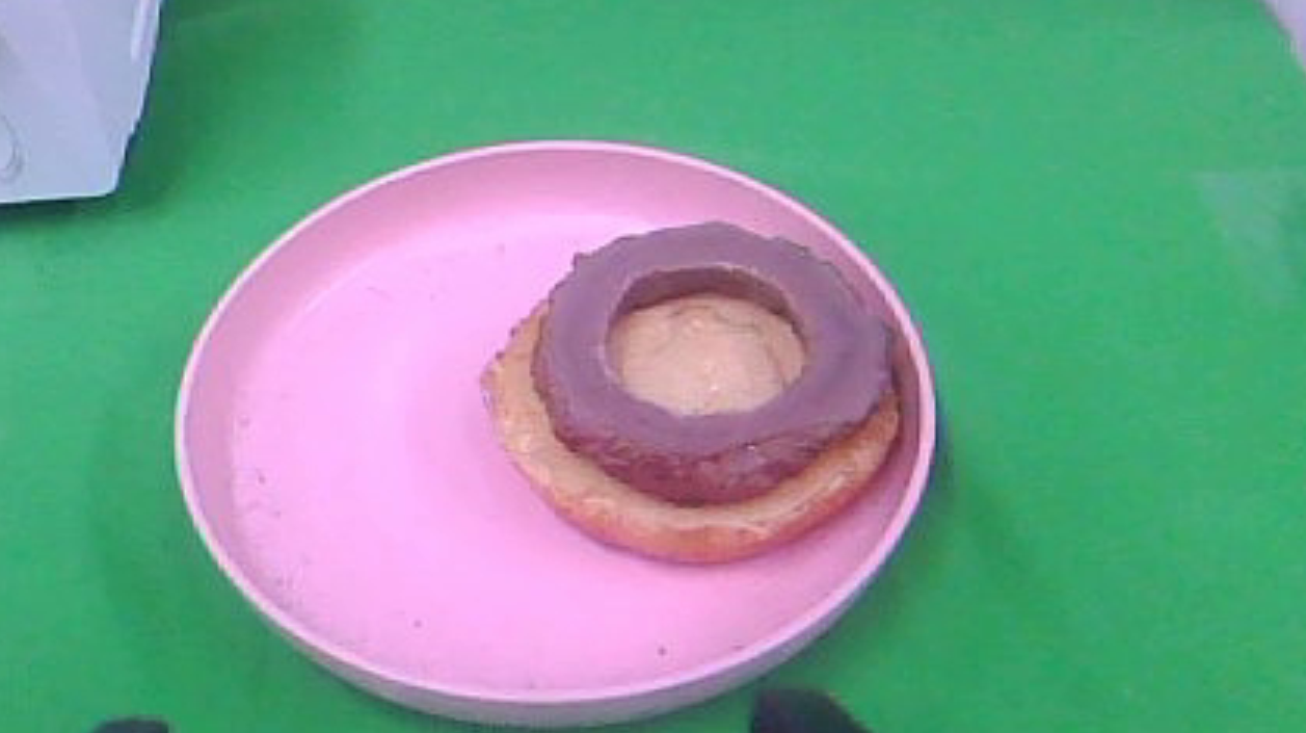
Scanning this image right to left, as in Arabic, would you reach the pink plate at 356,497 before or after the centre?

after

If you push the pink plate at 356,497 toward the centre of the photo, on which side of it are you, left or right?

left

